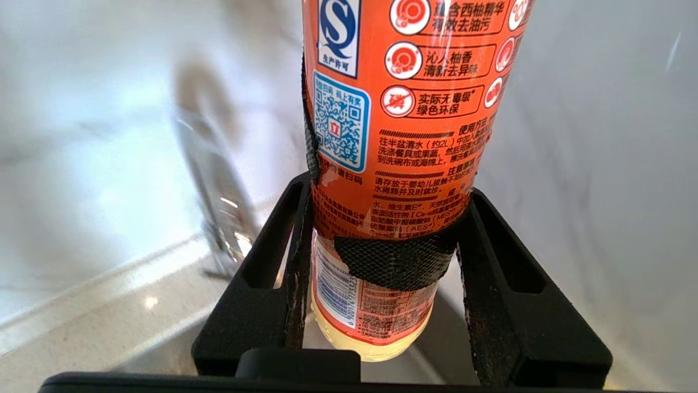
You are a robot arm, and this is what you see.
(1) Say the depth of the orange-labelled detergent bottle near x=404, y=109. Answer in cm.
Solution: 8.0
(2) So how far away from us is the surface at x=635, y=269 in this picture, in cm?
Solution: 41.9
(3) Depth of the surface at x=582, y=158 minus depth of the surface at x=68, y=42, in cm?
Solution: 12.1
